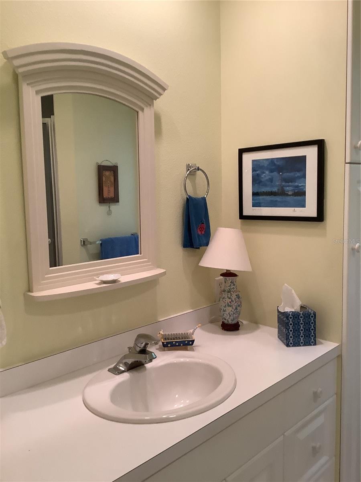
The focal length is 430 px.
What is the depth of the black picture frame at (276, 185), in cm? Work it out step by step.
Endpoints: (238, 180), (325, 180)
Real span: about 35.2 cm
Span in the image = 325 - 238 = 87 px
Depth = focal length * real span / span in the image = 430 * 35.2 / 87 = 174.0 cm
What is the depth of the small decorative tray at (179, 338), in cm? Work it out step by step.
Endpoints: (158, 334), (200, 326)
Real span: about 16.2 cm
Span in the image = sqrt((200 - 158)^2 + (334 - 326)^2) = 43 px
Depth = focal length * real span / span in the image = 430 * 16.2 / 43 = 162.0 cm
